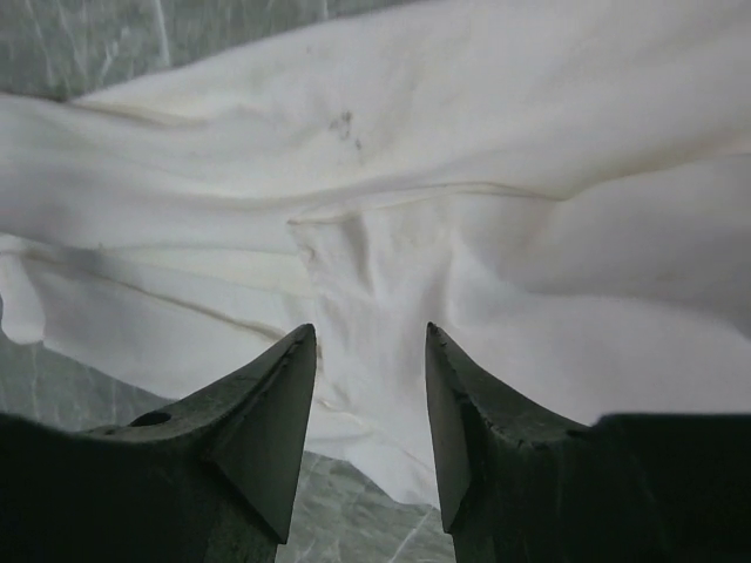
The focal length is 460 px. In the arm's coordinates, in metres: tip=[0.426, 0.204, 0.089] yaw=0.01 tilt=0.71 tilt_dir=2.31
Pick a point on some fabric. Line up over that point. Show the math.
Fabric: pixel (518, 175)
Spot straight below the gripper: (456, 269)
Error right in the image ≈ 0.024 m
Error up in the image ≈ 0.044 m
Image right, in the arm's axes = (cos(yaw), sin(yaw)) = (cos(0.01), sin(0.01)) = (1.000, 0.010)
Image up, in the arm's axes = (-sin(yaw), cos(yaw)) = (-0.010, 1.000)
Move = error right * image right + error up * image up = 0.024 * (1.000, 0.010) + 0.044 * (-0.010, 1.000) = (0.024, 0.044) m
Target = tip + move = (0.426, 0.204) + (0.024, 0.044) = (0.450, 0.248) m
Distance to move = sqrt(0.024^2 + 0.044^2) = 0.050 m
Lined up to begin with (within 0.02 m)? 0.050 >= 0.02, so no
